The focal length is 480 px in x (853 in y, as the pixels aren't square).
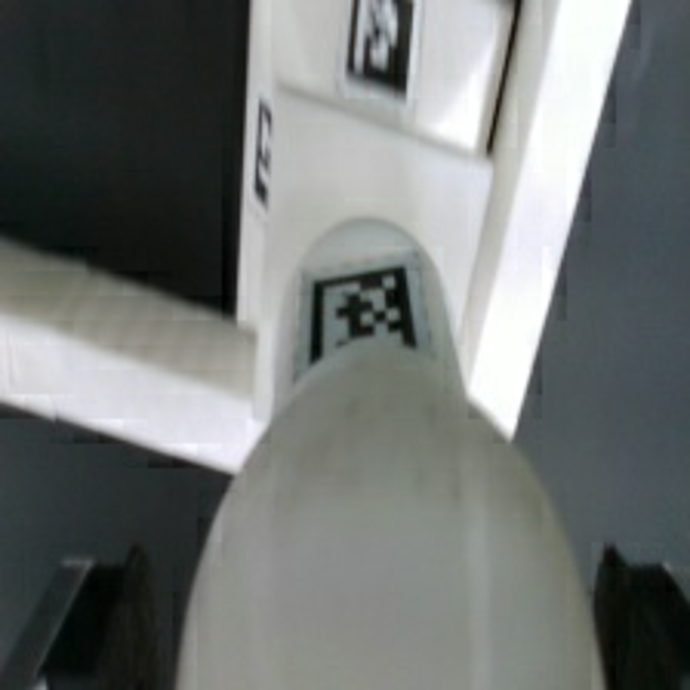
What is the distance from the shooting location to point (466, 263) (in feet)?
0.447

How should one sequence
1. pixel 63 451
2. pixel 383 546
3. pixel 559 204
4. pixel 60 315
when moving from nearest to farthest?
pixel 383 546 → pixel 559 204 → pixel 60 315 → pixel 63 451

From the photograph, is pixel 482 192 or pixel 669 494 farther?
pixel 669 494

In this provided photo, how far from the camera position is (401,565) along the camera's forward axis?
6.2 cm

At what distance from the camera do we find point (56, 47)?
0.179 meters

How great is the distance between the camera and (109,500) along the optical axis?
23.8cm

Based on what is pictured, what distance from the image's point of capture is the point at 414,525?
6.4cm

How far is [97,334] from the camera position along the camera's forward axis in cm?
18.3

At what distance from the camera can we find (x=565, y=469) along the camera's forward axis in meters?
0.230

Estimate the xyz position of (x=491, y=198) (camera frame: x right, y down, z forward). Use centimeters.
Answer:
(4.9, -2.7, 16.9)

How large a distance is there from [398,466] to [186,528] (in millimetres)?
200

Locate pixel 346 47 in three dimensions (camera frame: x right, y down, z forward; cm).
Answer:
(-0.1, -5.5, 16.2)

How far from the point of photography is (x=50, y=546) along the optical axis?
24.6 centimetres

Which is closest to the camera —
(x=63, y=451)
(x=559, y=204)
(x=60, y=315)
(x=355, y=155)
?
(x=355, y=155)

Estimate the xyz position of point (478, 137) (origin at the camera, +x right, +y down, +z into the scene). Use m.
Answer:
(0.047, -0.041, 0.176)

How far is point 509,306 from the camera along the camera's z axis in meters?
0.174

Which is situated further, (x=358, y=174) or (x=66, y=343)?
(x=66, y=343)

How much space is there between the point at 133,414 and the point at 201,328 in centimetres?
3.1

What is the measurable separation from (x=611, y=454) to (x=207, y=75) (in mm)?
200

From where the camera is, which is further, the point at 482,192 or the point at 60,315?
the point at 60,315

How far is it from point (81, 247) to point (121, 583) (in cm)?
15.2

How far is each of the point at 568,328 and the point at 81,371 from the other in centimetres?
19.7

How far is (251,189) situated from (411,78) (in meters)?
0.065
